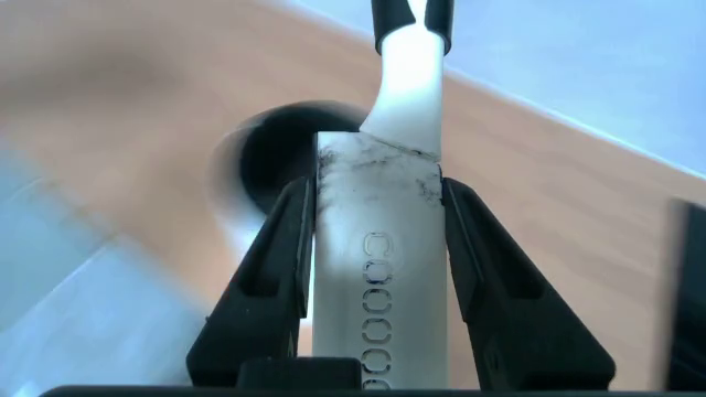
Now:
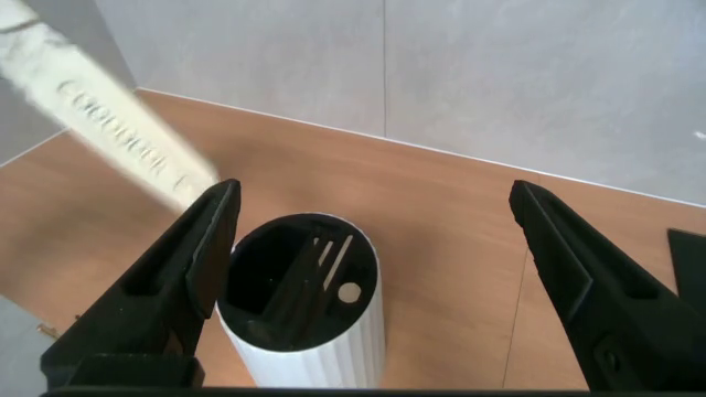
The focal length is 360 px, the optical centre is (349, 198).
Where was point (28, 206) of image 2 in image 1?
[20, 57]
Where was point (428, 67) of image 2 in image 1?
out of view
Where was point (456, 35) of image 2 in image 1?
out of view
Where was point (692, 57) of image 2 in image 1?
out of view
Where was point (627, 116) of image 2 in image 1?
[683, 73]
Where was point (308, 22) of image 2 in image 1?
out of view
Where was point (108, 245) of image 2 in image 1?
[107, 113]
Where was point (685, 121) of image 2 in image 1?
out of view
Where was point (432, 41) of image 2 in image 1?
out of view
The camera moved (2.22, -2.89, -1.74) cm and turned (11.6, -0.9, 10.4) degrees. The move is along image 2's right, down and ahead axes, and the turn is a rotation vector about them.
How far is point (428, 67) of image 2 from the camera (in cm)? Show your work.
In image 1: out of view, so can't triangulate
Depth by eye ≈ 60.8 cm
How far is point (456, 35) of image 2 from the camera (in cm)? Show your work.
In image 1: out of view, so can't triangulate
Depth by eye ≈ 55.4 cm
